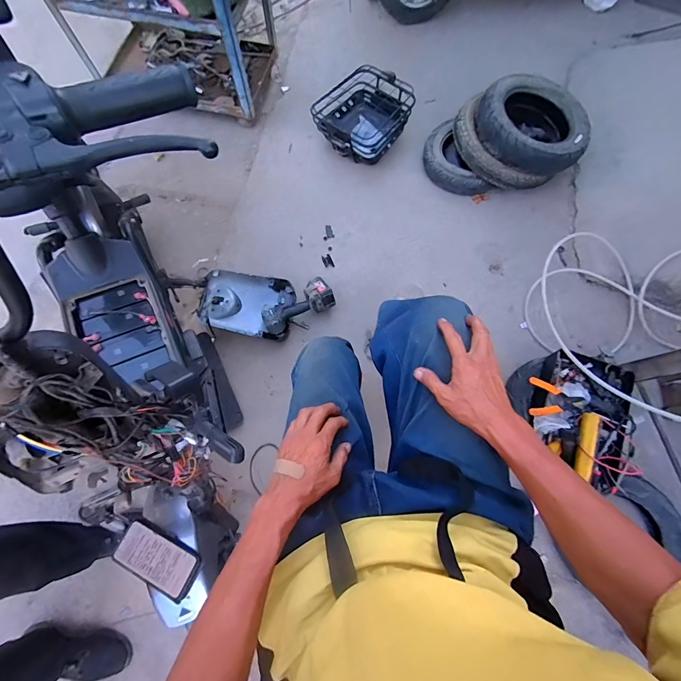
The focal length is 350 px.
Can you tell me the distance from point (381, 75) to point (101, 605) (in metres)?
1.87

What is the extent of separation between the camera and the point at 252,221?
130.7 centimetres

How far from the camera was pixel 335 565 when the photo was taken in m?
0.42

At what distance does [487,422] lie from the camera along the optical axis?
0.45 metres

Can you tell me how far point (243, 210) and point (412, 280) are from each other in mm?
687

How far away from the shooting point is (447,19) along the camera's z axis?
1.41 meters

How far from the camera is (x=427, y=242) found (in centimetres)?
126.7

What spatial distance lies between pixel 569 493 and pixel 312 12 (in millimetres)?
2024

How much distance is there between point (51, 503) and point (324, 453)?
1.13 m

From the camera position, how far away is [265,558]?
403mm

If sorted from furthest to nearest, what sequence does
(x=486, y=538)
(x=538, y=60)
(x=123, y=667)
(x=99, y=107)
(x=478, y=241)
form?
(x=538, y=60) → (x=478, y=241) → (x=123, y=667) → (x=486, y=538) → (x=99, y=107)

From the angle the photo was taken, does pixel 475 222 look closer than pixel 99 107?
No

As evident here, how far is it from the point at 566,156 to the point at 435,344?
3.381 feet

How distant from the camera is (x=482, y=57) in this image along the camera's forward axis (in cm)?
148.3

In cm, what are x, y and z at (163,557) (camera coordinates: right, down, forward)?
(-33.3, 40.8, 65.6)

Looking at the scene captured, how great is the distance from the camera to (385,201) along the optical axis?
1297 mm

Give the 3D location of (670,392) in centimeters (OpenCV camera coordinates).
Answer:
(97.9, 15.4, 103.9)

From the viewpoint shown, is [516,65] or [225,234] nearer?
[225,234]

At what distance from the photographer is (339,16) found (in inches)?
59.25

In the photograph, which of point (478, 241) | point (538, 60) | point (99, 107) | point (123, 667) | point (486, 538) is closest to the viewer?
point (99, 107)

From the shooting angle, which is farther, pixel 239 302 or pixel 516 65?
pixel 516 65

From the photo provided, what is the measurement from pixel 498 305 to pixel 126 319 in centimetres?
111.5

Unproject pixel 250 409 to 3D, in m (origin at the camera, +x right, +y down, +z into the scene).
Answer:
(-0.289, 0.220, 1.115)
